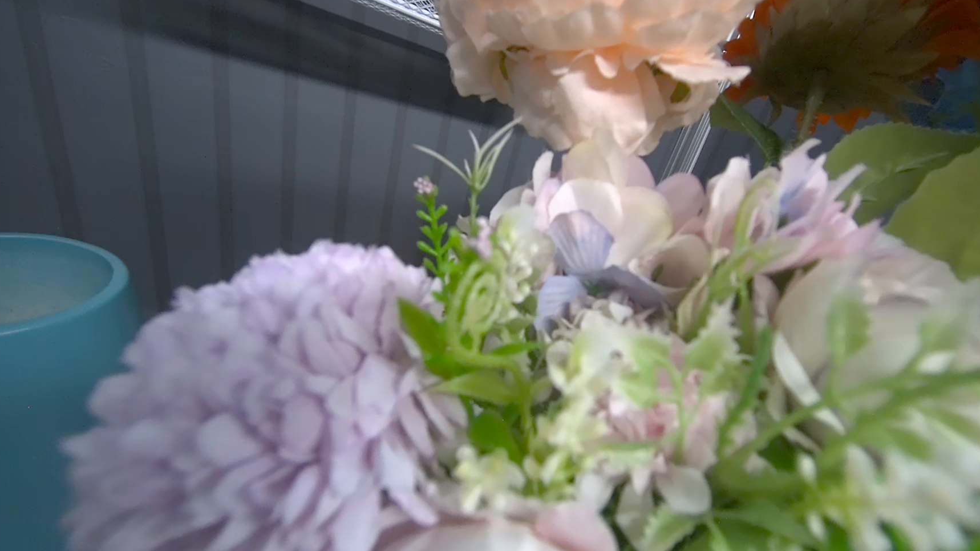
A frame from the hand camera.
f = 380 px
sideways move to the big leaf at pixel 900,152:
14 centimetres right
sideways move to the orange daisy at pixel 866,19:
15 centimetres right
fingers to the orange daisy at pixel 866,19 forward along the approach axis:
13 centimetres
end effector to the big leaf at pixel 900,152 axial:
9 centimetres
